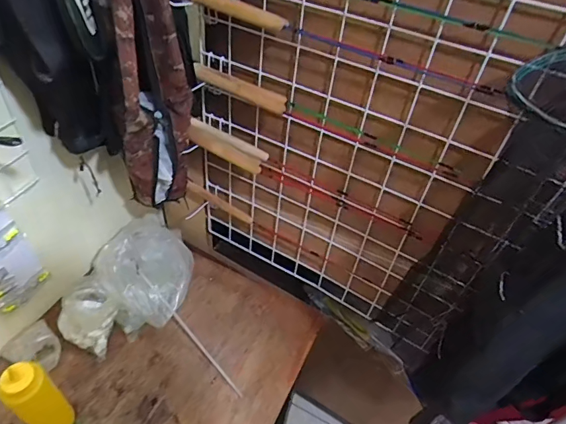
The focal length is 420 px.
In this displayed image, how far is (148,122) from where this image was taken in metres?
0.624

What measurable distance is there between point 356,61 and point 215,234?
0.564m

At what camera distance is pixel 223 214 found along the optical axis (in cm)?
92.2

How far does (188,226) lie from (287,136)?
442 millimetres

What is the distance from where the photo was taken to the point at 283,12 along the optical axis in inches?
22.52

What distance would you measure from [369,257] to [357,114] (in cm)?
28.5

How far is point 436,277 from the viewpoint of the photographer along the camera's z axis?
2.339ft

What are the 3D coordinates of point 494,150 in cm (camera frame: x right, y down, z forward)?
(26.4, -7.7, 54.1)

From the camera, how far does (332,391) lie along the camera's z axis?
3.934 feet

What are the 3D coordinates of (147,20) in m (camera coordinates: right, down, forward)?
(-0.185, -0.261, 0.557)

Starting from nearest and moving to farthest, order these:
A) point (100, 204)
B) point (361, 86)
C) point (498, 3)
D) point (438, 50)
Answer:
point (498, 3), point (438, 50), point (361, 86), point (100, 204)

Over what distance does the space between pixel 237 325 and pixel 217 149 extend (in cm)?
36.6

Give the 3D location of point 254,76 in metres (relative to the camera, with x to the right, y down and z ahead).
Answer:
(-0.045, -0.216, 0.662)

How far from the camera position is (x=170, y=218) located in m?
1.063

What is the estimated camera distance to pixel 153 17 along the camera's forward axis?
0.550m

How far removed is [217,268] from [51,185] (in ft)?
1.237

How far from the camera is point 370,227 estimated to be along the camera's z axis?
728 mm

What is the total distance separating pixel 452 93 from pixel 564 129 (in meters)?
0.211

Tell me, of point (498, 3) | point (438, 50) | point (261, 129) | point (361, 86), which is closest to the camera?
point (498, 3)

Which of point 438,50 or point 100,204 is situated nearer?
point 438,50

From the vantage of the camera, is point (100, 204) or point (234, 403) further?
point (100, 204)

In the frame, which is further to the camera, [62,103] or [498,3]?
[62,103]

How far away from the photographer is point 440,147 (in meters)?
0.578
